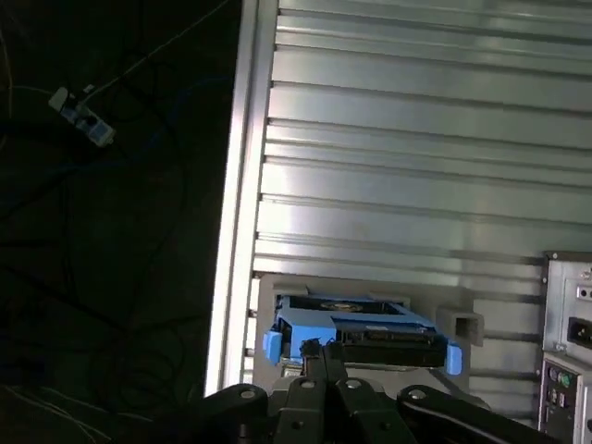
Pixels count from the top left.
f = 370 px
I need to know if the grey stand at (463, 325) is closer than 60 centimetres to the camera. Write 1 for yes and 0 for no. 1
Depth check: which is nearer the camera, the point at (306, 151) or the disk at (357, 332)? disk at (357, 332)
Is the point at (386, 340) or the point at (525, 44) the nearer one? point at (386, 340)
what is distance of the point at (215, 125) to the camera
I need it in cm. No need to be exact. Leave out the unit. 120
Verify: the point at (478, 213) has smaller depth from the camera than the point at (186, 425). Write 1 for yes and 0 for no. 0
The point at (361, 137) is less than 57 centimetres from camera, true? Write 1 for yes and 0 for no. 1
